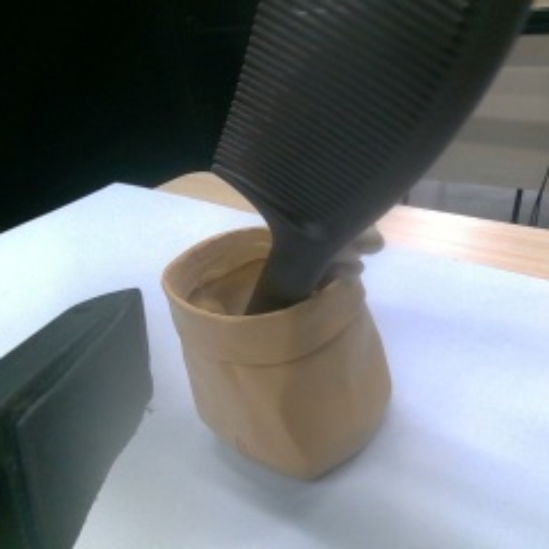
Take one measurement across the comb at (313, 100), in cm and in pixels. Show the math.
Actual size: about 4.9 cm
Endpoints: (247, 51), (418, 179)
Size in the image = sqrt((418 - 247)^2 + (179 - 51)^2) = 214 px
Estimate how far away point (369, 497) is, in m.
0.18
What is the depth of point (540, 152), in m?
1.33
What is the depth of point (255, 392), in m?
0.17
